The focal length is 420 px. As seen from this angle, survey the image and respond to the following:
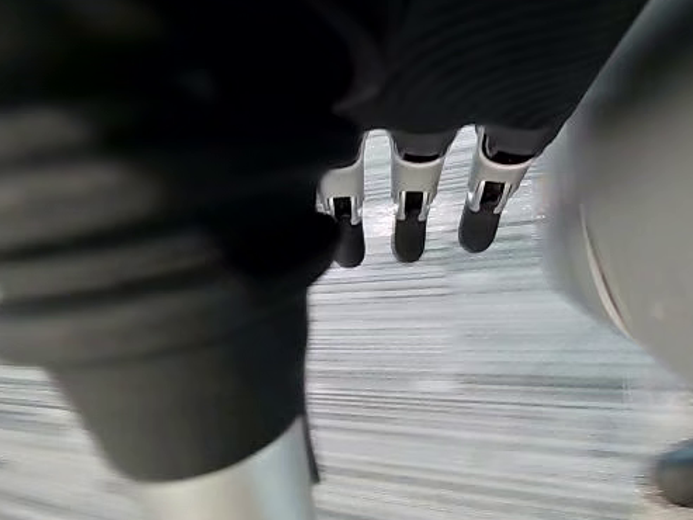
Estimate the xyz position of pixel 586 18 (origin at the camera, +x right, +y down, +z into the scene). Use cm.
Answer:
(3.4, -3.4, 6.1)

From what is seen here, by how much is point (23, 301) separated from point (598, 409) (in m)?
0.582

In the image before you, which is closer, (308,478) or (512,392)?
(308,478)

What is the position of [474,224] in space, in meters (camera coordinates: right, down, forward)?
(0.052, -0.015, 0.172)

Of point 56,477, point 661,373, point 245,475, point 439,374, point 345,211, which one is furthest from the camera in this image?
point 56,477

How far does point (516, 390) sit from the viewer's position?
20.94 inches

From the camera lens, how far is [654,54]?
8.9cm

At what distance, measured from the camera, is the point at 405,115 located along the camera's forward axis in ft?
0.258

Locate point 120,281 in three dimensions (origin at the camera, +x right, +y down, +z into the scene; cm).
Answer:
(-2.5, 0.3, 4.9)

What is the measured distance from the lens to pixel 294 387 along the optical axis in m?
0.068

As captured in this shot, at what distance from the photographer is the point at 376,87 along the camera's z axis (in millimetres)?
69

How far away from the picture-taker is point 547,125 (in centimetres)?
8.4

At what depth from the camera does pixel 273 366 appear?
0.062 metres

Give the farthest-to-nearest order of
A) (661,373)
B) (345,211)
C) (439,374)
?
1. (439,374)
2. (661,373)
3. (345,211)

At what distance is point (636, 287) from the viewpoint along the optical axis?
0.377ft

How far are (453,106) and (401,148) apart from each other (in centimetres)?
5.8

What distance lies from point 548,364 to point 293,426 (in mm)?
533

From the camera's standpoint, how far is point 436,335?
0.590 meters

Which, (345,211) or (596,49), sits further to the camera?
(345,211)

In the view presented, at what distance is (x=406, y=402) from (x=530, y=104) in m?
0.576

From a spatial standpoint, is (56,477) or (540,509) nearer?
(540,509)

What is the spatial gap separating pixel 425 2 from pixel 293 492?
0.075 meters

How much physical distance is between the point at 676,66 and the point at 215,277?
0.098m
